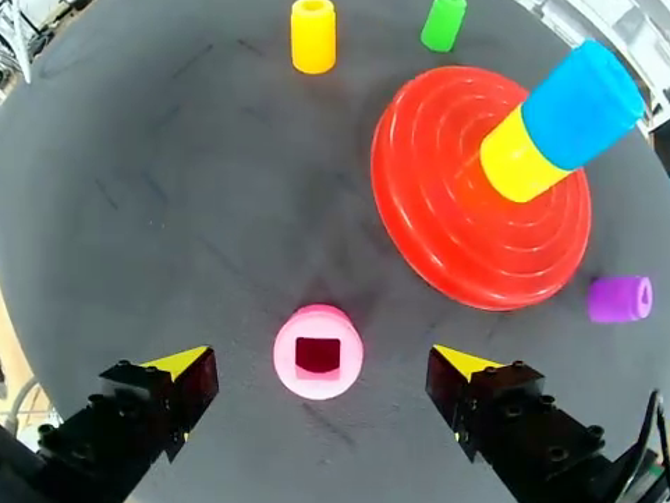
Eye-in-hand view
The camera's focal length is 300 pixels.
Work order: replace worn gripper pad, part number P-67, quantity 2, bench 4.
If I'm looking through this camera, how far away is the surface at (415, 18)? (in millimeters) approximately 202 mm
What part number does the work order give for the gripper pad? The part number is P-67.
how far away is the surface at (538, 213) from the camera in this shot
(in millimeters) approximately 148 mm
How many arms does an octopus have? An octopus has eight arms.
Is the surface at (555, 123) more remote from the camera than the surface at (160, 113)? no
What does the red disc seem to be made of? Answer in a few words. Shiny plastic
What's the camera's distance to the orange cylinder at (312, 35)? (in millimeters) approximately 150 mm
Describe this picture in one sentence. Two black gripper arms with yellow parts reach over a dark round table holding several colourful cylinders and a red disc-shaped base with a yellow and blue post.
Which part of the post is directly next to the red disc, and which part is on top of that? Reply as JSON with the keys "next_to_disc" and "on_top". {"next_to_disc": "yellow part", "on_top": "blue part"}
